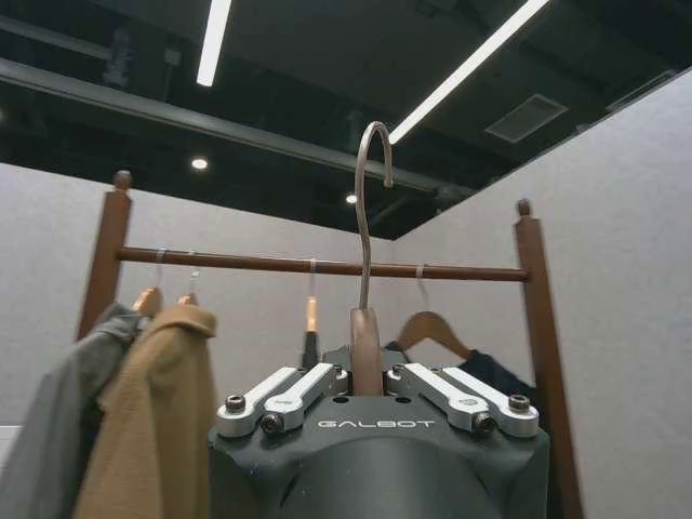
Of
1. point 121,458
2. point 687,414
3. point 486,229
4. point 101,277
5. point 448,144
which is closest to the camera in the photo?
point 121,458

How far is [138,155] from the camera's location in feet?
17.27

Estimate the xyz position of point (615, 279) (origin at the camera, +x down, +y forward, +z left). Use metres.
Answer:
(0.064, 1.455, -0.960)

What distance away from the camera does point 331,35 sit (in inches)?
127.95

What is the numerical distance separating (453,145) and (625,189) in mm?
3657

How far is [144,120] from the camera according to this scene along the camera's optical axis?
4.65 m

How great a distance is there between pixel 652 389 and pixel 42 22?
5.10 m

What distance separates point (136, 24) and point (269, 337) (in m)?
3.22

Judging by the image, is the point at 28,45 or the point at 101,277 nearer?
the point at 101,277

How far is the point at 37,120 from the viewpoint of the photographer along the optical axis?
15.144 feet

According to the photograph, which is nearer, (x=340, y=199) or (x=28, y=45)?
(x=28, y=45)

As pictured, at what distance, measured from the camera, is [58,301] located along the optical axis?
196.4 centimetres

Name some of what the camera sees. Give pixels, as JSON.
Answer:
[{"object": "top bar", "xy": [325, 265]}, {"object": "brown wooden hanger", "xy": [367, 336]}, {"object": "metal hook", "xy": [361, 193]}]

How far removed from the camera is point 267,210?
5.74 m

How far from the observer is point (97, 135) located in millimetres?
5088

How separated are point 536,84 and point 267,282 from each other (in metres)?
2.94

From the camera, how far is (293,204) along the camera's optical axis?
19.719 feet

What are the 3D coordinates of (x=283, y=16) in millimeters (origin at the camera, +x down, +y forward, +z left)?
(-1811, 3112, 411)
